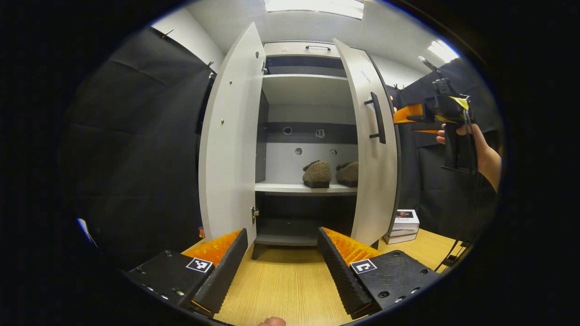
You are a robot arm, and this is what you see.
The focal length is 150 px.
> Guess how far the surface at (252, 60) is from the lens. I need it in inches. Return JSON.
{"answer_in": 13}
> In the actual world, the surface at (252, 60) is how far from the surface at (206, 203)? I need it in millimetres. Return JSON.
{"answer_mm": 429}
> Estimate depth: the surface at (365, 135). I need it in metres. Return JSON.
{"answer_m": 0.28}
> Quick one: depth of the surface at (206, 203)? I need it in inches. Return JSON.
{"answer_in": 7}
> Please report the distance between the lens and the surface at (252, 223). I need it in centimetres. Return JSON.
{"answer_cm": 39}
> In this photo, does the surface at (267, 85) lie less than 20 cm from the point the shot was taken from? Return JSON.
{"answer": false}
